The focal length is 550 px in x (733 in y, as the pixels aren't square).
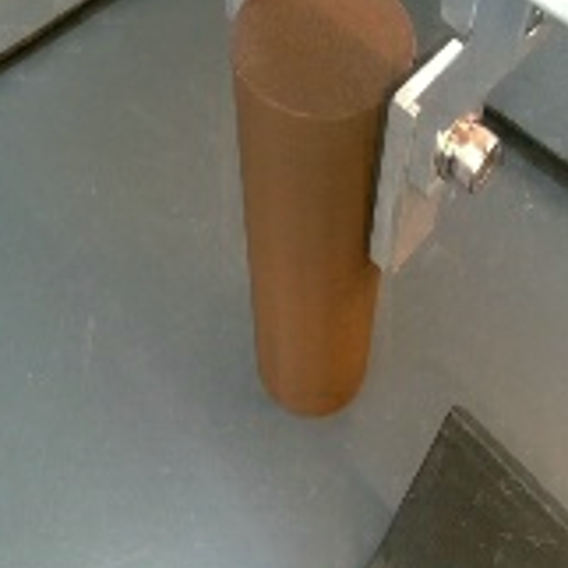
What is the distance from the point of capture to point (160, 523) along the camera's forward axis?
0.173m

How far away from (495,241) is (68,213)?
0.177 m

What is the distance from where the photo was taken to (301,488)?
0.178m

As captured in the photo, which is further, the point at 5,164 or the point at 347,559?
the point at 5,164

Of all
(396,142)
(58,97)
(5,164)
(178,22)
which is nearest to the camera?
(396,142)

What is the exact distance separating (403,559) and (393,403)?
0.145 feet

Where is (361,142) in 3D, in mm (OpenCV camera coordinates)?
(16, -22, 116)

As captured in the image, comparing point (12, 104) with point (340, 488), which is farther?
point (12, 104)

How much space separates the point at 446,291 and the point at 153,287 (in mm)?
113

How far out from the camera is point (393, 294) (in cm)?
21.2

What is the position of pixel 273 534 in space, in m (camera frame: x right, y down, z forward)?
(-0.003, 0.058, 0.171)

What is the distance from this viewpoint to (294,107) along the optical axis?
4.43 inches

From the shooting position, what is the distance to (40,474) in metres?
0.181

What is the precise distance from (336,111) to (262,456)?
101mm

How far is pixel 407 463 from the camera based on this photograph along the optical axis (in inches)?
7.11

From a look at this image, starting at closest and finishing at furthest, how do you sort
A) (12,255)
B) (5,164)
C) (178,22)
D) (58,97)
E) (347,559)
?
(347,559)
(12,255)
(5,164)
(58,97)
(178,22)

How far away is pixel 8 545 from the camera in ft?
0.562

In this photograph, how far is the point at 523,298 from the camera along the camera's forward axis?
0.210m

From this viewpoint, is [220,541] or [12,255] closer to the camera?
[220,541]

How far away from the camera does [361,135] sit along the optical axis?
11.5 centimetres

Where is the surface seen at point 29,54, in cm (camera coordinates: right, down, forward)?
(-13.1, -8.9, 28.6)

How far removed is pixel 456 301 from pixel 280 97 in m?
0.122
